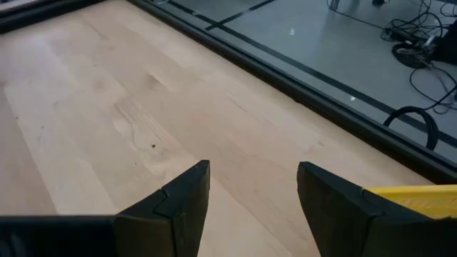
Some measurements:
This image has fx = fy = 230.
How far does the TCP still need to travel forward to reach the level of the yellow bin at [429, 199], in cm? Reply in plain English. Along where the gripper points, the separation between its tips and the yellow bin at [429, 199] is 5.2 cm.
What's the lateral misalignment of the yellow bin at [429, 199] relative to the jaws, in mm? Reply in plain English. To line the gripper up with the yellow bin at [429, 199], it needs to move 145 mm to the right.
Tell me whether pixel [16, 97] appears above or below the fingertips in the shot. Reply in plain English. Pixel [16, 97] appears above the fingertips in the shot.
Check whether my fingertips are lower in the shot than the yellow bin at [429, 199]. No.
